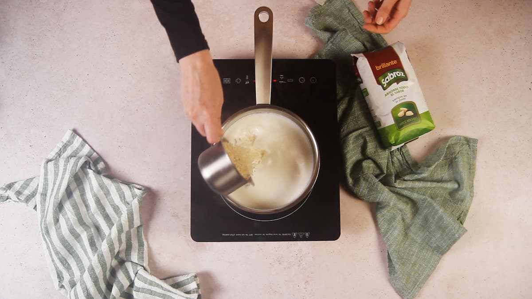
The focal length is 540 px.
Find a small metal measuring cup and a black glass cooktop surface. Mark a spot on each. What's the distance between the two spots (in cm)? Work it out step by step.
Small metal measuring cup: at (220, 170), depth: about 84.8 cm
Black glass cooktop surface: at (319, 116), depth: about 103.0 cm
Offset in the image plane: about 20.0 cm
Depth offset = 103.0 - 84.8 = 18.2 cm
Straight-line distance = sqrt(offset in the image plane^2 + depth offset^2) = sqrt(20.0^2 + 18.2^2) = 27.0 cm
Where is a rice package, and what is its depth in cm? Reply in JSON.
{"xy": [393, 94], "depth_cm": 98.6}
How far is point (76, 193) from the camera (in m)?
1.039
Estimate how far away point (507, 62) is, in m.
1.096
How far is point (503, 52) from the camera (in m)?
1.098
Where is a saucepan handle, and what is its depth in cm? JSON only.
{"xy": [263, 54], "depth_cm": 93.1}
